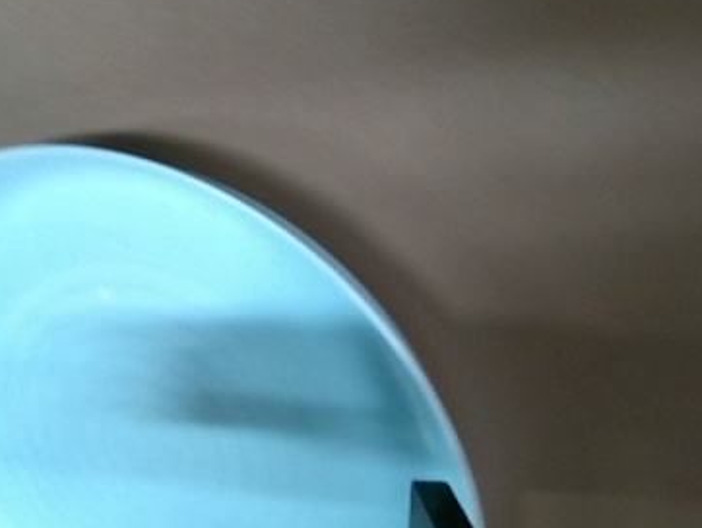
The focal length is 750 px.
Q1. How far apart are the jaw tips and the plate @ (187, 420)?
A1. 3.5 centimeters

